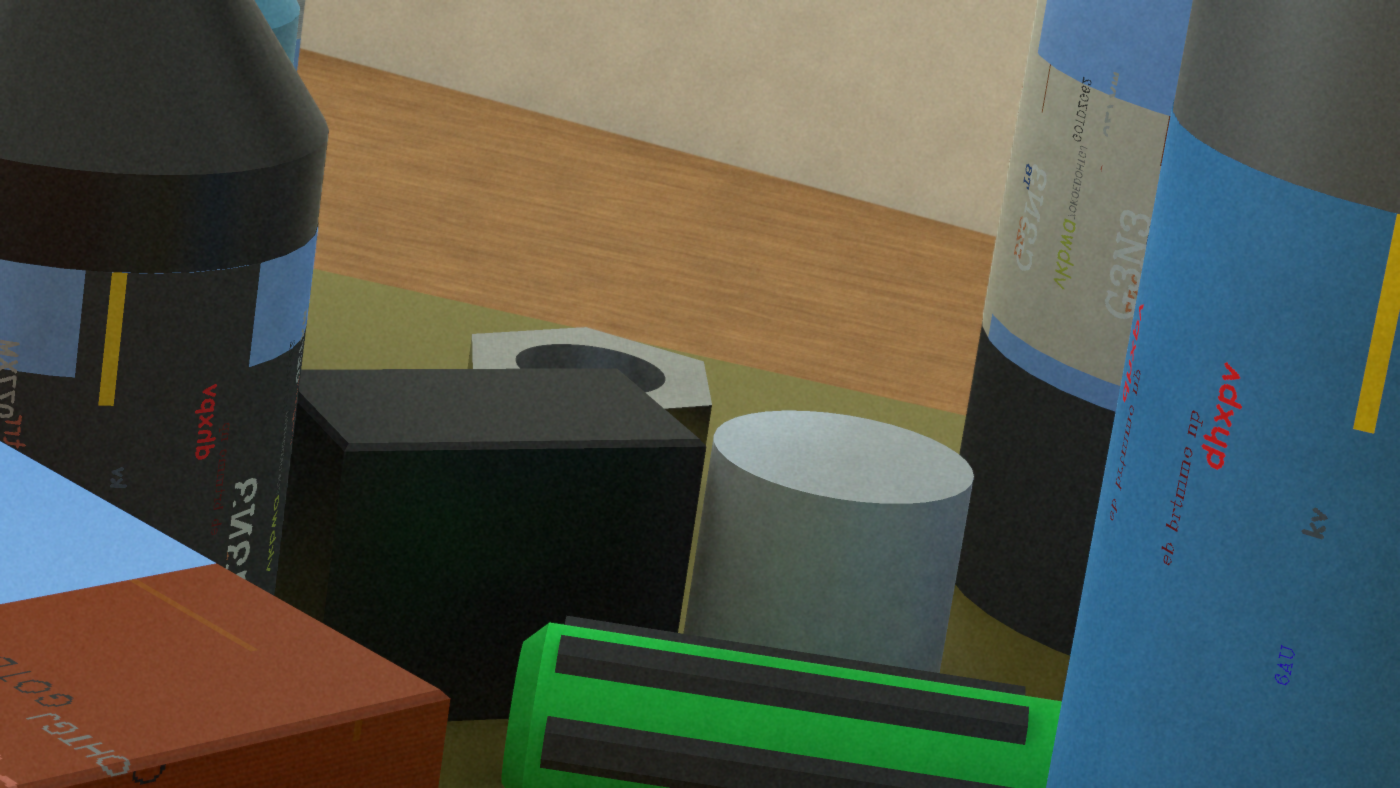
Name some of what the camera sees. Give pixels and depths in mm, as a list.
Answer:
- cylinder (830,538): 560 mm

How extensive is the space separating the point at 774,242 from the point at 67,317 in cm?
354.6

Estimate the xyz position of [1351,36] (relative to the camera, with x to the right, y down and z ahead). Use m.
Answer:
(0.068, -0.038, 0.431)

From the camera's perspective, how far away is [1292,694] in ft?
1.476

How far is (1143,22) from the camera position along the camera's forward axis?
1.984 ft

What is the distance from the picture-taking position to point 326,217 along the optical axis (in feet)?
12.787

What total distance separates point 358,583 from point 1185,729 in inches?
5.59

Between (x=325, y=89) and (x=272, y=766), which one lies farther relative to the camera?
(x=325, y=89)

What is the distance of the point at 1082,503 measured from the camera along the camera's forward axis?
2.049ft

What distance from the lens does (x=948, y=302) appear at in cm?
392.7

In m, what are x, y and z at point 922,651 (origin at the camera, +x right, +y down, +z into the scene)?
(0.031, 0.036, 0.573)

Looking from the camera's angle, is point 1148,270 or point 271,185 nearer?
point 1148,270

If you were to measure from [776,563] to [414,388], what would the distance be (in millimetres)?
57

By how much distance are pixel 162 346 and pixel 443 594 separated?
7.6cm

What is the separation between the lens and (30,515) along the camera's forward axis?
1.371 feet

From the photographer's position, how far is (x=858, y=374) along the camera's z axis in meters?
3.671

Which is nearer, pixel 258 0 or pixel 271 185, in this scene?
pixel 271 185

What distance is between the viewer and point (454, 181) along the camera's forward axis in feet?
13.388
